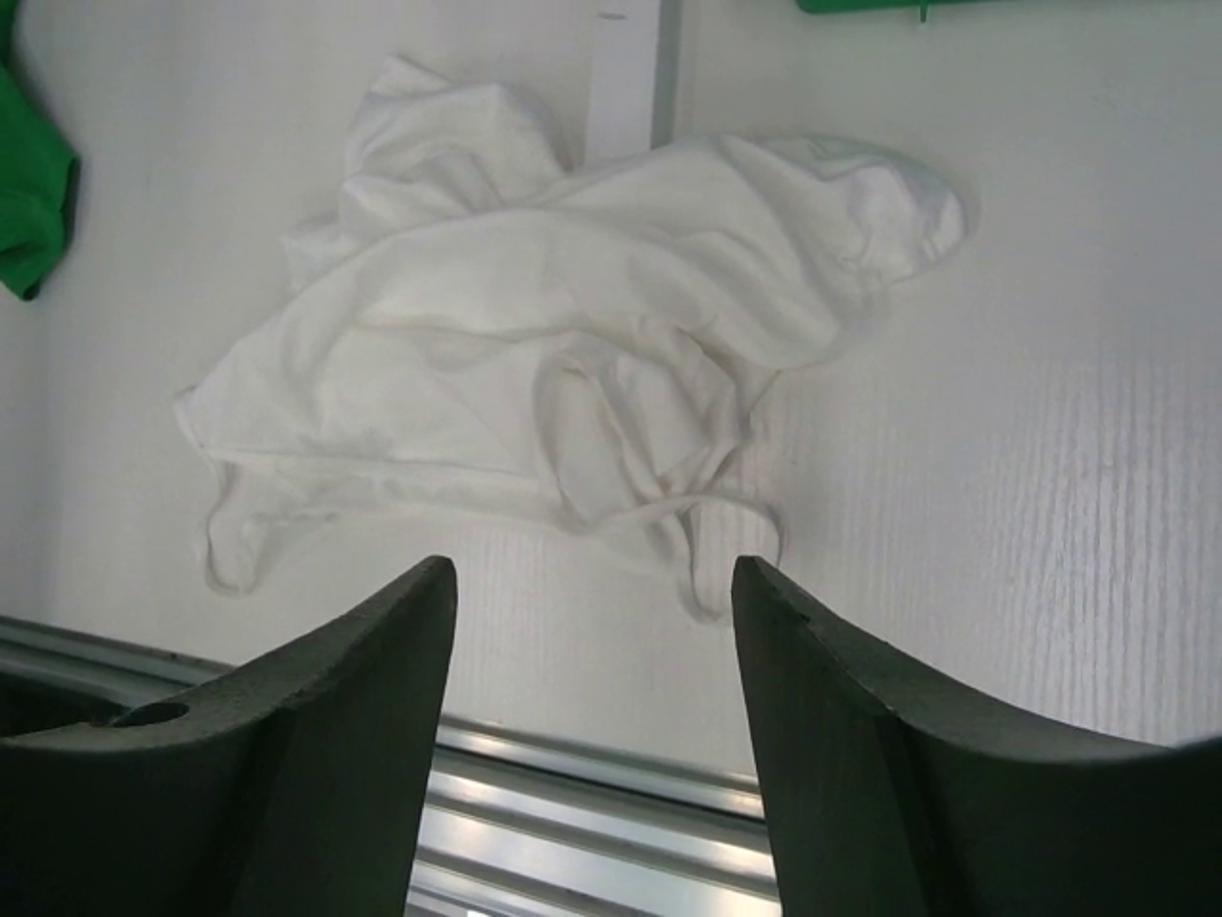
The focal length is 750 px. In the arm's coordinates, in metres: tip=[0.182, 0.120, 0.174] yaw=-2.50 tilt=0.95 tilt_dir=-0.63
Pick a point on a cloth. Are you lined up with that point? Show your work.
Cloth: pixel (516, 339)
Where the gripper would land if lowered vertically: (755, 521)
Gap right in the image ~ -0.101 m
Gap up in the image ~ 0.078 m
Image right, in the arm's axes = (cos(yaw), sin(yaw)) = (cos(-2.50), sin(-2.50)) = (-0.801, -0.598)
Image up, in the arm's axes = (-sin(yaw), cos(yaw)) = (0.598, -0.801)
Move = gap right * image right + gap up * image up = -0.101 * (-0.801, -0.598) + 0.078 * (0.598, -0.801) = (0.128, -0.002) m
Goal = tip + move = (0.182, 0.120) + (0.128, -0.002) = (0.310, 0.118) m
Length of the move = sqrt(0.128**2 + (-0.002)**2) = 0.128 m
Lined up (within 0.02 m)? 0.128 >= 0.02, so no
